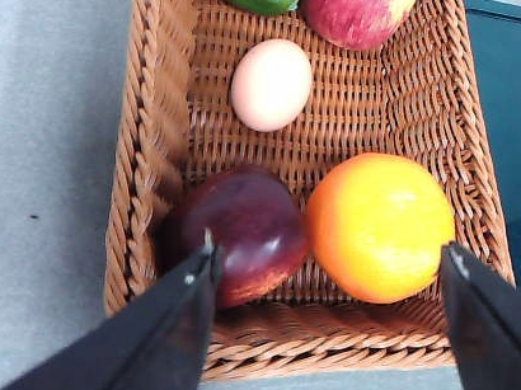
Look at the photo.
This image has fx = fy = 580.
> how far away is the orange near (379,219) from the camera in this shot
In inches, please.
10.9 inches
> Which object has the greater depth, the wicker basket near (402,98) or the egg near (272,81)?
the wicker basket
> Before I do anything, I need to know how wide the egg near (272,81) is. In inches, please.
1.7 inches
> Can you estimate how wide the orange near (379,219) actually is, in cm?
7.3 centimetres
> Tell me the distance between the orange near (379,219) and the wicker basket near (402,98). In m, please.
0.117 metres
